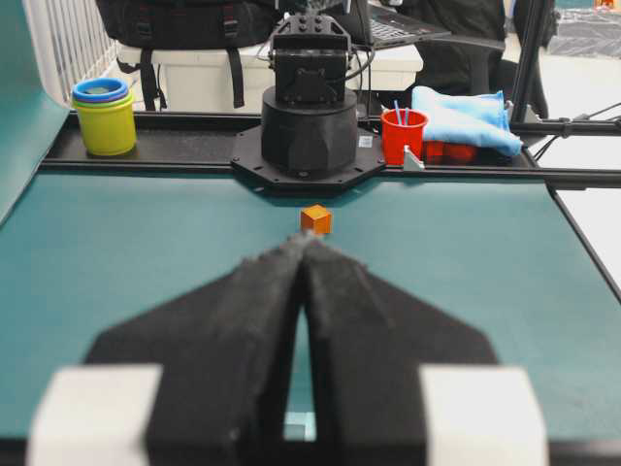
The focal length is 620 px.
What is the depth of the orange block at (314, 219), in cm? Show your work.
Physical size ≈ 3.4 cm
Endpoints: (301, 219), (331, 219)
Apparent size = 331 − 301 = 30 px
Depth = focal length × physical size ÷ apparent size = 620 × 3.4 ÷ 30 = 70.3 cm
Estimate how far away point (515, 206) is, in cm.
76.3
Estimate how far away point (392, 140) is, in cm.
85.2
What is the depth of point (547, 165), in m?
0.892
